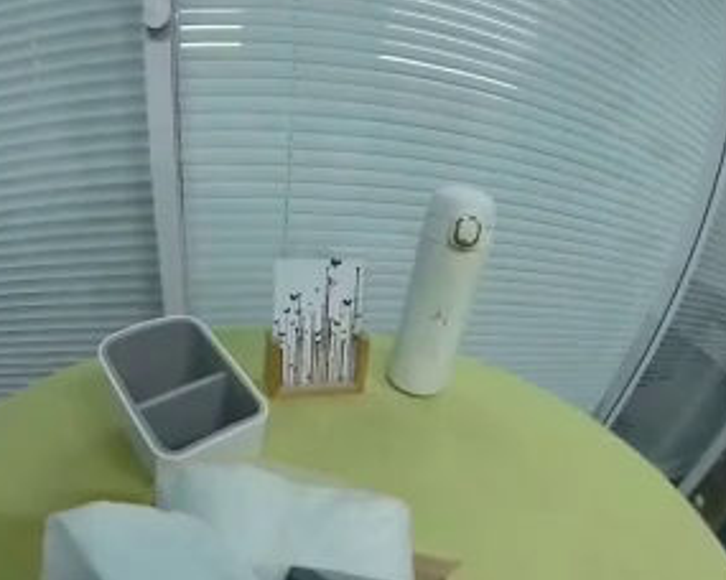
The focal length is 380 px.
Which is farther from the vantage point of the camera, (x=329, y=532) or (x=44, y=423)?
(x=44, y=423)

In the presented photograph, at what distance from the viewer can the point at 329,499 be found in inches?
4.13

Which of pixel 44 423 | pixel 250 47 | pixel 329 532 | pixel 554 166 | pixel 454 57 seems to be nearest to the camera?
pixel 329 532

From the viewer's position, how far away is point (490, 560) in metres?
0.24

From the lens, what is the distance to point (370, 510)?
4.31 inches

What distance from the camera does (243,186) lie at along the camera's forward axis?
0.51 metres

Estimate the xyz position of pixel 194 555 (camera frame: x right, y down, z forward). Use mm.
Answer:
(-39, 66, 73)

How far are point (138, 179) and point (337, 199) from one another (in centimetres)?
27.6

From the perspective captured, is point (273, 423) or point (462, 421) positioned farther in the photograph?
point (462, 421)

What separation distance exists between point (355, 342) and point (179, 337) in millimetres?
168

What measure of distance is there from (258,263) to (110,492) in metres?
0.40

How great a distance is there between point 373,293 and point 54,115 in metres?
0.53

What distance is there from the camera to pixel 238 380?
27.5 centimetres

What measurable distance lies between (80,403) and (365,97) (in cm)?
50.6

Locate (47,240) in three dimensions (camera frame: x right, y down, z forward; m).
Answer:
(-0.440, -0.096, 0.438)

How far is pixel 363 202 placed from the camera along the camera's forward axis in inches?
22.59

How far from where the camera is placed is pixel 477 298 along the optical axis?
698 mm

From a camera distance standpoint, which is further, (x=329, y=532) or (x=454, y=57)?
(x=454, y=57)

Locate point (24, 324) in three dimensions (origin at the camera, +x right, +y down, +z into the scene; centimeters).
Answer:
(-53.5, 2.9, 46.1)

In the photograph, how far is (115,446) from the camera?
0.828ft

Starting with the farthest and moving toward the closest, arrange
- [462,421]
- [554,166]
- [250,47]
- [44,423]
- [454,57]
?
1. [554,166]
2. [454,57]
3. [250,47]
4. [462,421]
5. [44,423]

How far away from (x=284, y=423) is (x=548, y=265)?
585 millimetres

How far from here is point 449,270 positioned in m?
0.34
